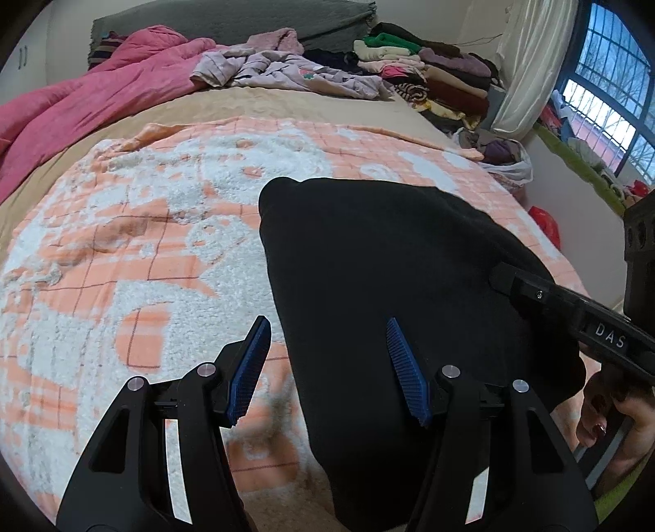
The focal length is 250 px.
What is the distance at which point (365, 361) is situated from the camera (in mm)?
117

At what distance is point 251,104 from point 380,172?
39.0 centimetres

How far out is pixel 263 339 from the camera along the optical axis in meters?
0.107

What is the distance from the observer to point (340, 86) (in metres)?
0.670

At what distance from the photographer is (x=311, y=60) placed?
48.47 inches

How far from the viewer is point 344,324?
13.4 centimetres

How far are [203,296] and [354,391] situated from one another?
137 millimetres

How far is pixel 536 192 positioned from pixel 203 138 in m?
1.817

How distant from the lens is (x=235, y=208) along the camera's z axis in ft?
0.819

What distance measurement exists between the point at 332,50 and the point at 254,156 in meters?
1.634

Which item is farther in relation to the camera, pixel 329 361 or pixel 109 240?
pixel 109 240

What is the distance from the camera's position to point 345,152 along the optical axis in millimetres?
388

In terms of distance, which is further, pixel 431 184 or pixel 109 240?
pixel 431 184

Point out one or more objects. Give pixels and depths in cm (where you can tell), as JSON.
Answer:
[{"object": "black garment", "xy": [380, 278], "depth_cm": 15.4}, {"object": "pink quilt", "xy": [82, 107]}]

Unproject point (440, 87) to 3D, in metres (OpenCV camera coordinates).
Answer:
(0.718, -1.101, 1.198)

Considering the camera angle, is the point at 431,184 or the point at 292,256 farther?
the point at 431,184

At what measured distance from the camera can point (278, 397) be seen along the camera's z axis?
14.7cm

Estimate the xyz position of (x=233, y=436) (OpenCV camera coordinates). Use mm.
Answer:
(-59, 110, 123)
